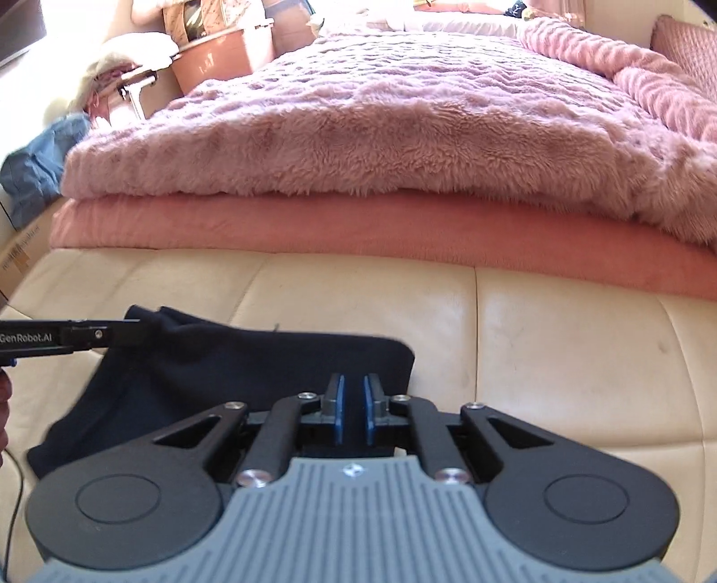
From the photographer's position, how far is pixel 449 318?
0.801 feet

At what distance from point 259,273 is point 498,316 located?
8.56 inches

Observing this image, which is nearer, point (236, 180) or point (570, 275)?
point (570, 275)

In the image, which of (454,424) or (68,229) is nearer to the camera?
(454,424)

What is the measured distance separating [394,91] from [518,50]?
125.0 centimetres

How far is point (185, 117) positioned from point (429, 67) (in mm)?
513

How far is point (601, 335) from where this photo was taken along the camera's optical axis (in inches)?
8.15

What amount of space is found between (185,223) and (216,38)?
65.26 inches

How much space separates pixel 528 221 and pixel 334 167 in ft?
0.66

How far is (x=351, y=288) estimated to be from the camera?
0.28 meters

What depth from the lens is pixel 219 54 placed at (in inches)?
53.75

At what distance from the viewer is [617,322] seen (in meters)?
0.21

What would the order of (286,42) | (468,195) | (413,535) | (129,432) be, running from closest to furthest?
(413,535), (129,432), (468,195), (286,42)

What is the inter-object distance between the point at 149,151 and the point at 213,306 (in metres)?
0.29

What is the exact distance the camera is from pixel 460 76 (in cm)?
52.7

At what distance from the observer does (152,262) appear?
364 millimetres

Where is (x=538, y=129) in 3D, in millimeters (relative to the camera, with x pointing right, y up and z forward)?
(180, 165, 258)

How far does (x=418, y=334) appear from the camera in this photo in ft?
0.79

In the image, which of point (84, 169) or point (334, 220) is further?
point (84, 169)

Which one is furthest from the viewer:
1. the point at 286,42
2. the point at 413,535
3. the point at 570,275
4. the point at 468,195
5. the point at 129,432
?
the point at 286,42

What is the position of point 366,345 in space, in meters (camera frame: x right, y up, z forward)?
(0.008, -0.026, 0.187)

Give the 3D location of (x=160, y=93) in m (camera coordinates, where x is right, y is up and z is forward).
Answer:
(-1.103, 1.179, 1.413)

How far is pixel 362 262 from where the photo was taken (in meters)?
0.30
